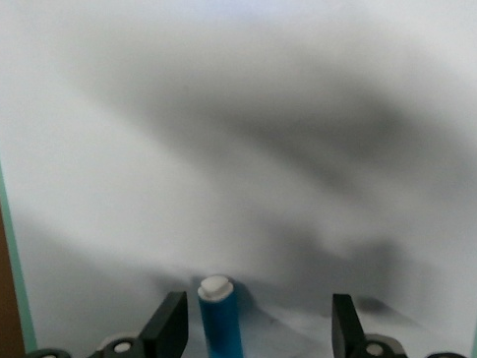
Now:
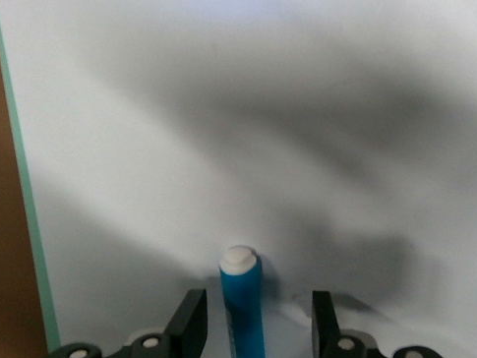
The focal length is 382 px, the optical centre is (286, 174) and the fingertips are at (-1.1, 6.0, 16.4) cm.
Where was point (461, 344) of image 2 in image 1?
[447, 342]
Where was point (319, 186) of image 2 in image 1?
[303, 199]
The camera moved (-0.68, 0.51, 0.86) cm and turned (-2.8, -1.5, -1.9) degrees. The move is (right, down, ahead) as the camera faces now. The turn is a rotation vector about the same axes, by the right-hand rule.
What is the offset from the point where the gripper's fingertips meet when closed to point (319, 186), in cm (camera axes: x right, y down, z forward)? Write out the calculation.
Match in image 1: (303, 199)
Lens distortion: small
Without the rotation = (303, 199) rotated by (2.8, 1.5, 1.9) degrees = (312, 181)
Shift in x = 312 − 319 = -7 px, too small to triangulate
Depth by eye ≈ 15.1 cm
Right of the camera = (x − centre x) × depth / focal length = (319 − 286) × 15.1 / 382 = 1.3 cm
Down from the camera = (y − centre y) × depth / focal length = (186 − 174) × 15.1 / 382 = 0.5 cm
Offset = (right, down, depth) − fingertips = (1.3, 0.5, 15.1) − (-1.1, 6.0, 16.4) = (2.4, -5.5, -1.3) cm
Between the fingers? no
